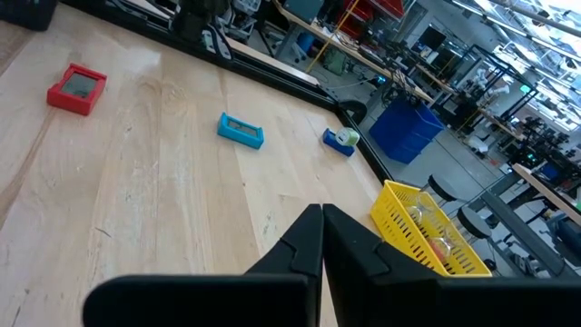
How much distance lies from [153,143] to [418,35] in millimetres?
5149

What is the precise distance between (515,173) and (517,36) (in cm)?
322.8

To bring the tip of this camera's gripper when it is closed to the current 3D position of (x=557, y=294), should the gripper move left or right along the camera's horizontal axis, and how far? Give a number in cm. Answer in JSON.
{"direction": "right", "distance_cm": 2.1}

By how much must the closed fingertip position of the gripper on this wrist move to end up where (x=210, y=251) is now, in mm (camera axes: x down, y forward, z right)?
(58, 147, -82)

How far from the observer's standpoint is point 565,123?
3919 millimetres

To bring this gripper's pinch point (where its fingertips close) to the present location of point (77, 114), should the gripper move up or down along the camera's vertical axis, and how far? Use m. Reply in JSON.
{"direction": "up", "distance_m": 0.066}

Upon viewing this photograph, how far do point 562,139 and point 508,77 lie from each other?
1.107 meters

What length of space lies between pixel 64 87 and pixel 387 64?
8.537ft

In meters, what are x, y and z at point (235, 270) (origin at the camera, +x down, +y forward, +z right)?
(0.093, 0.255, -0.049)

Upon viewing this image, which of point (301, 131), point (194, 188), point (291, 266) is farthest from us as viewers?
point (301, 131)

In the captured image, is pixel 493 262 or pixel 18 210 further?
pixel 493 262

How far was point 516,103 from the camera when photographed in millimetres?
4255

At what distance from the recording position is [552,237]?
2.228 m

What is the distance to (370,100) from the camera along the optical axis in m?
2.879

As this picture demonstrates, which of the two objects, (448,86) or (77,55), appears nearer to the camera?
(77,55)

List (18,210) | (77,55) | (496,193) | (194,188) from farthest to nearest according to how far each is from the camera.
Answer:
(496,193) → (77,55) → (194,188) → (18,210)

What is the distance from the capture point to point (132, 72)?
1.270ft

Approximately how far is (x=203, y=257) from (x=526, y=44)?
5488mm

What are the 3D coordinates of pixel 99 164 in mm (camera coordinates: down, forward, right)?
(1, 259, -171)

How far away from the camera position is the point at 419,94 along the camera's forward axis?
8.892ft

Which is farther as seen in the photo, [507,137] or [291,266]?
[507,137]

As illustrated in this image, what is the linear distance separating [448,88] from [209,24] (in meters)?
4.891

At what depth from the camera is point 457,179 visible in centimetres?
385.3

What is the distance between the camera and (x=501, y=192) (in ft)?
7.161

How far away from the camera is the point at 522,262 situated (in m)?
2.304

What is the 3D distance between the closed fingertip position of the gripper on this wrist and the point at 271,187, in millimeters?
262

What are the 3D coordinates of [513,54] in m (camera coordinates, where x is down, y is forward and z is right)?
(-1.584, 4.246, 3.235)
